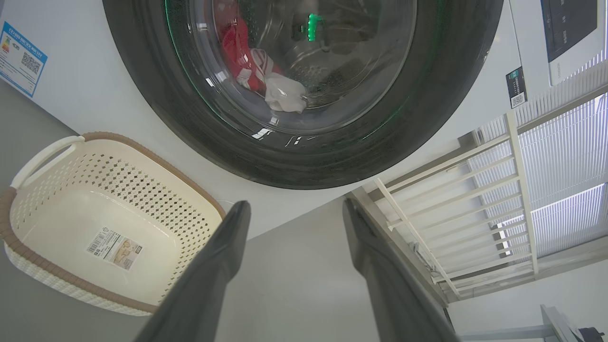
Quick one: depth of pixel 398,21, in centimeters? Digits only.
31.9
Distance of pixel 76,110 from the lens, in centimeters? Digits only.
40.3
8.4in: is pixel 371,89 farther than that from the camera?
yep
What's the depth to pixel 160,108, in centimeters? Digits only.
35.3
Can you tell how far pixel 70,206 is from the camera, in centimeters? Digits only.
40.1
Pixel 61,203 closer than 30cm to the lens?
nope
